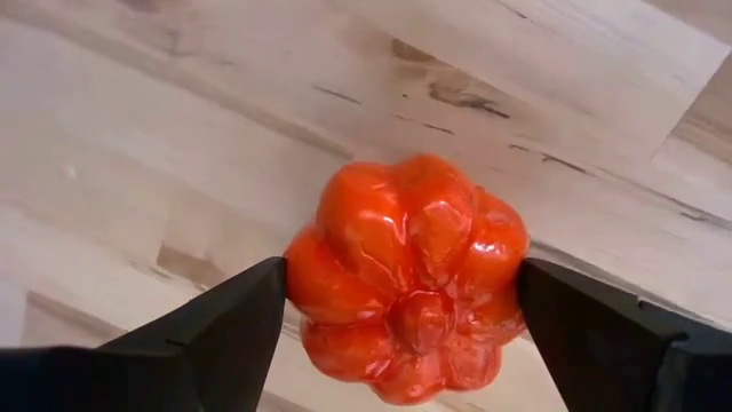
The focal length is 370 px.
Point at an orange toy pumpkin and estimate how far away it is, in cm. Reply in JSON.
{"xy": [405, 276], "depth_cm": 9.8}
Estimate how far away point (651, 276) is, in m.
0.154
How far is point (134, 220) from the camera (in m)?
0.166
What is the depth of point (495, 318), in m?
0.105
